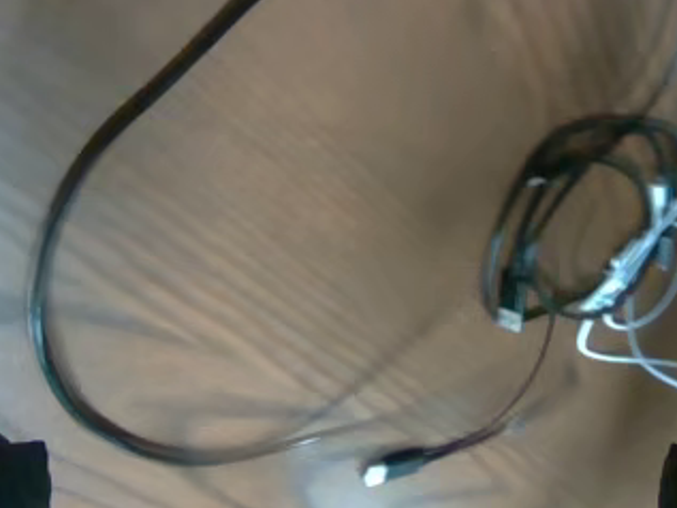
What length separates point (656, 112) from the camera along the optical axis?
15.11 inches

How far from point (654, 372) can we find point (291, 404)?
1.089ft

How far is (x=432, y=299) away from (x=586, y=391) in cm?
20.2

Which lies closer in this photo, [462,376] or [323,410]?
[323,410]

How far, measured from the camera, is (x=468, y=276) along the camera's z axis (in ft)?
1.219

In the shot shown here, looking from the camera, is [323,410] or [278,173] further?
[323,410]

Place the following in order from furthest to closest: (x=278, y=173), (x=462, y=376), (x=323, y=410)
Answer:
(x=462, y=376), (x=323, y=410), (x=278, y=173)

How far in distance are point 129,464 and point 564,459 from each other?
13.85 inches

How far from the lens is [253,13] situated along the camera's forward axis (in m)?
0.244

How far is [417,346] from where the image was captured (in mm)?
379

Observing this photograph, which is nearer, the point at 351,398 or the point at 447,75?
the point at 447,75

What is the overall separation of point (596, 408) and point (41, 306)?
1.356ft

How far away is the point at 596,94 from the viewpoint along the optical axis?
35.2 centimetres

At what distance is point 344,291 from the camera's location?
33.2cm

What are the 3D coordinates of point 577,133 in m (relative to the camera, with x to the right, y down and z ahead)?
(0.126, -0.064, 0.359)

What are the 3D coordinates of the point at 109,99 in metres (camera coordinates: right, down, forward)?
(-0.077, -0.052, 0.235)

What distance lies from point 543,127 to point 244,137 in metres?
0.160

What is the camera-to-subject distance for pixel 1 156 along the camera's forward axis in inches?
8.94

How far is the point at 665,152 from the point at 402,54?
8.22 inches

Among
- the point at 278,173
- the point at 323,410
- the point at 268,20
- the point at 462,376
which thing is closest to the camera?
the point at 268,20

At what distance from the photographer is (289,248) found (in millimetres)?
303

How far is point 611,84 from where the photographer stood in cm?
35.4

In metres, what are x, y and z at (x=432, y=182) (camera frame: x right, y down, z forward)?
(0.044, -0.034, 0.325)
